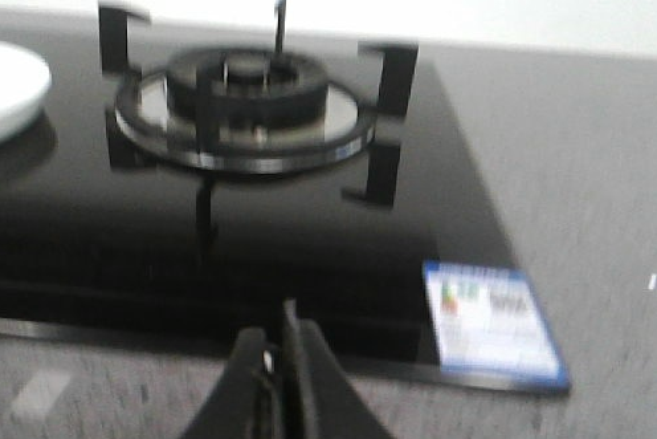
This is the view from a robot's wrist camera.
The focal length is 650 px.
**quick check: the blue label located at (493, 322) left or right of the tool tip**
right

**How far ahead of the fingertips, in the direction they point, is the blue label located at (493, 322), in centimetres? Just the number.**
13.0

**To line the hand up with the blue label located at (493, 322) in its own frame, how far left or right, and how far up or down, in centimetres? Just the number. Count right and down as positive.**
[8.6, 6.8]

